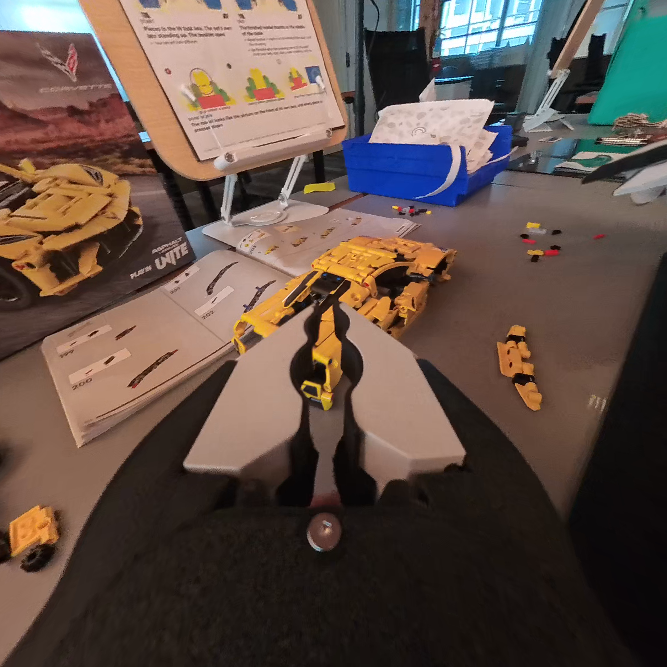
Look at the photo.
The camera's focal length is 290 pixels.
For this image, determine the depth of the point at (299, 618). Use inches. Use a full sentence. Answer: As far as I can tell, the point at (299, 618) is 1.6 inches from the camera.
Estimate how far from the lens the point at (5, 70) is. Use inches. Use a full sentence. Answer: Relative to the camera, the point at (5, 70) sits at a depth of 10.3 inches.
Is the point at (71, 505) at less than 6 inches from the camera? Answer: no
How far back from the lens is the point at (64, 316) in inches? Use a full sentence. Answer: Seen from the camera, the point at (64, 316) lies at a depth of 13.6 inches.
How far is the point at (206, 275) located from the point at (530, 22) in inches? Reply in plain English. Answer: Straight-line distance, the point at (206, 275) to the point at (530, 22): 294.9 inches.
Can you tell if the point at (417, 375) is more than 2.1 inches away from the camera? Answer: yes
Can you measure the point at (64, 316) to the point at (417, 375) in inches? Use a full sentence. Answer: distance from the point at (64, 316) to the point at (417, 375) is roughly 17.3 inches
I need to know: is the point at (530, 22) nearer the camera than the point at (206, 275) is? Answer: no
